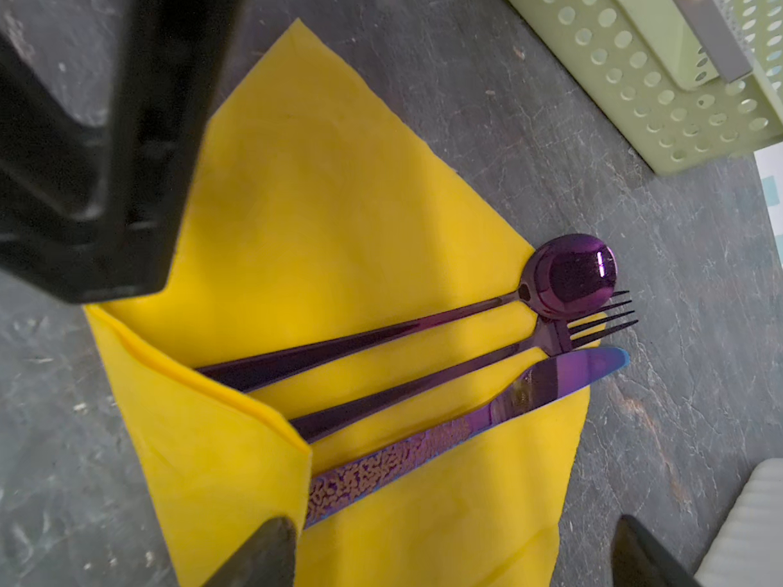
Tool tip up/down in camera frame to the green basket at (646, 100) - up
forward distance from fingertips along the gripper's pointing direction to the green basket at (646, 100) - 223 mm
